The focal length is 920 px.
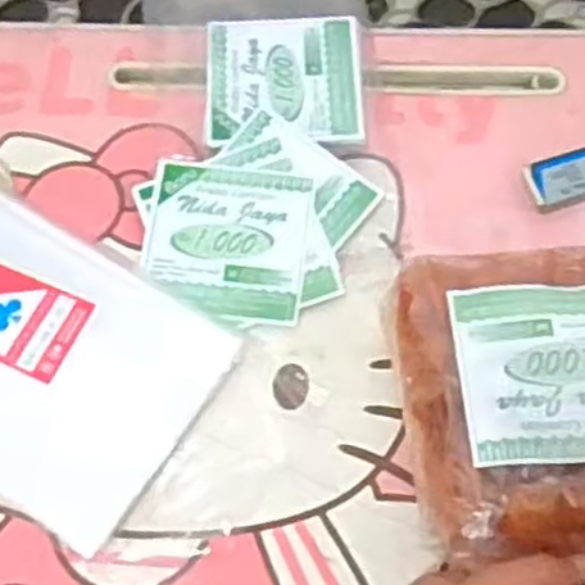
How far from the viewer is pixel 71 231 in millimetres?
515

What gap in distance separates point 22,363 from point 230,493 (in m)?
0.127

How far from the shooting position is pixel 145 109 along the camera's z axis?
21.61 inches

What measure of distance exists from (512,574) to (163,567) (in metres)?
0.172

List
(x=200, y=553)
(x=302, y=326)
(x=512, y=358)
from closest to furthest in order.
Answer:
(x=512, y=358)
(x=200, y=553)
(x=302, y=326)

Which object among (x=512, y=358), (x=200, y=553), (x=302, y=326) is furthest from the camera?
(x=302, y=326)

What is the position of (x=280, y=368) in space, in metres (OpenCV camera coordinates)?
(-0.006, 0.040, 0.481)

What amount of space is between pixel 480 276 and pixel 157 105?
0.227 metres

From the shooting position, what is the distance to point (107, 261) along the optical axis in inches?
19.91

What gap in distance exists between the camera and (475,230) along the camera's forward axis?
51.2cm

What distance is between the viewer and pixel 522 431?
0.388 metres

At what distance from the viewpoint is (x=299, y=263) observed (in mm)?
502

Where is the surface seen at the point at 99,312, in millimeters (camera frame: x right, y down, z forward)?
(-103, 10, 489)

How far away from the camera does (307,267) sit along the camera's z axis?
0.501 meters

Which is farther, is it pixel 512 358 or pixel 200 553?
pixel 200 553

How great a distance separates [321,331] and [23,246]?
16.9cm

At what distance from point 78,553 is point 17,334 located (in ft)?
0.386

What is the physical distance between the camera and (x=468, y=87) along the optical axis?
55.9 centimetres

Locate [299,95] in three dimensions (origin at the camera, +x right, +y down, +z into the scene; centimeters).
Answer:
(0.4, -11.6, 53.6)

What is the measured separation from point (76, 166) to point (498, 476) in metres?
0.307

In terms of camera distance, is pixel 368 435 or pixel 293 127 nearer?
pixel 368 435

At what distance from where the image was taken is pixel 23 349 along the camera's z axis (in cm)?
48.1

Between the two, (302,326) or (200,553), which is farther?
(302,326)
